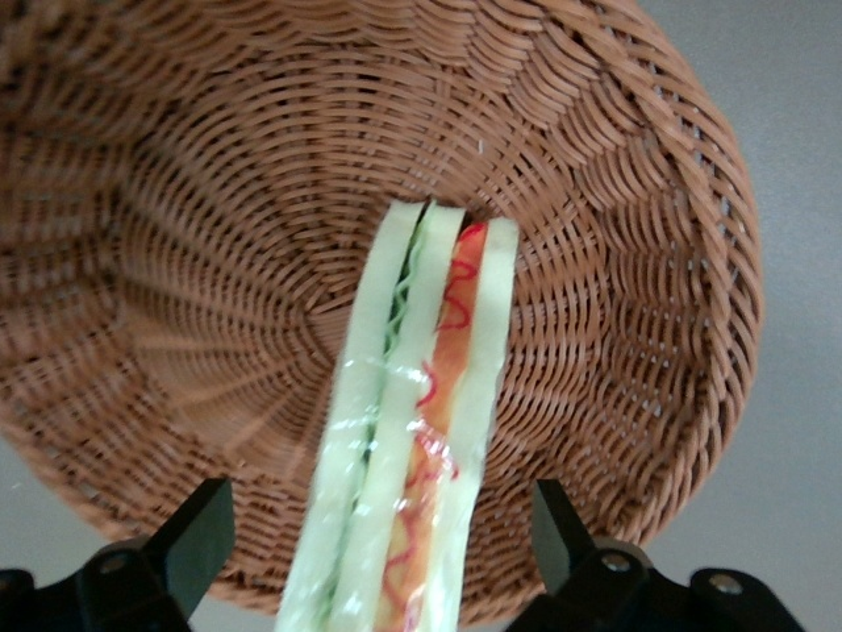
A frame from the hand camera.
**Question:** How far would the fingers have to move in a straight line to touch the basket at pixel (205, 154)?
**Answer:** Approx. 14.2 cm.

